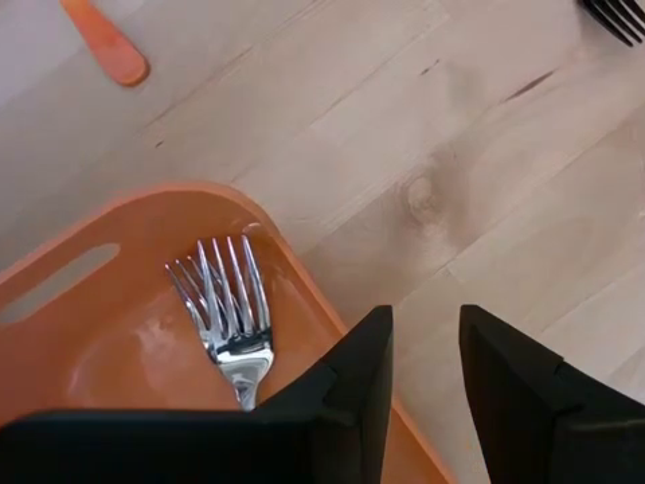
In image space from the wrist cam, does the gripper go up or down toward the orange tray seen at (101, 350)? Answer in a sentence.
Answer:
Per the wrist feed, pointing the jaws at the orange tray needs a move down.
In image space from the wrist cam, does the gripper go up or down toward the orange handle? Answer in a sentence.
Answer:
Per the wrist feed, pointing the jaws at the orange handle needs a move up.
Is the silver fork seen at (229, 316) sitting left or right of the fingertips? Answer in a sentence.
Answer:
The side of the gripper that the silver fork seen at (229, 316) is on is the left.
Must the jaws be moved left so they line up with the orange tray? Write 1 for yes and 0 for no.
Answer:
1
How far does the TCP still need to travel forward to reach the level of the orange handle in metres? Answer in a sentence.
Answer:
In the pointing direction, the distance still to close between the jaws and the orange handle is 0.127 meters.
Identify whether the orange handle is left or right of the gripper in the image. Answer in a sentence.
Answer:
From the hand's current position, the orange handle is to the left.
